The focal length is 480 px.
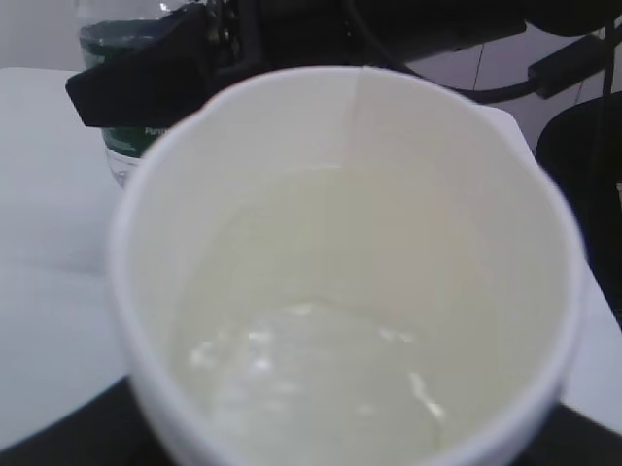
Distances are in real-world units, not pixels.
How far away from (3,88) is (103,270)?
0.335m

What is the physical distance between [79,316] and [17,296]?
3.5 cm

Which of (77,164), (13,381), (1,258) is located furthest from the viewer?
(77,164)

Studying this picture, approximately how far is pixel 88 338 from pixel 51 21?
545mm

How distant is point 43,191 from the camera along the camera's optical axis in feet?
1.081

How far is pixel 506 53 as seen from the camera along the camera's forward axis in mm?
1669

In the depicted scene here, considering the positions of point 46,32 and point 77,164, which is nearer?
point 77,164

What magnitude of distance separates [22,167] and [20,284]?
141 millimetres

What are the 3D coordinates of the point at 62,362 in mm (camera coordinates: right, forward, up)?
(-111, 215, -65)

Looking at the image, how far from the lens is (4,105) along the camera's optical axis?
456 mm

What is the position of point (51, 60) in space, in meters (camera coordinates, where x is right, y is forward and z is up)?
(-0.342, 0.634, 0.206)

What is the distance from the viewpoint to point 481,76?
1.726 meters

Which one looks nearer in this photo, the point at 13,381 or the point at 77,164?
the point at 13,381

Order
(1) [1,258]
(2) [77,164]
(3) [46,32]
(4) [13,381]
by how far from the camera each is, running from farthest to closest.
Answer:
(3) [46,32], (2) [77,164], (1) [1,258], (4) [13,381]

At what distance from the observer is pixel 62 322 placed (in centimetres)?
23.5

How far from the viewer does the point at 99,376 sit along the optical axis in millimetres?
214

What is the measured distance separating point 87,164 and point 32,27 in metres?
0.354

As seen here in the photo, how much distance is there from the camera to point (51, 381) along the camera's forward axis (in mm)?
206

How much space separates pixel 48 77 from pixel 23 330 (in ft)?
1.297

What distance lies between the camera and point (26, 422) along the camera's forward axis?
188mm

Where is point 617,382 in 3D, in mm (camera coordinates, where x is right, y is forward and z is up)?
(134, 210, -72)

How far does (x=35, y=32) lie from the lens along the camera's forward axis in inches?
23.97

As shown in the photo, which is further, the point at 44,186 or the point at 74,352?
the point at 44,186
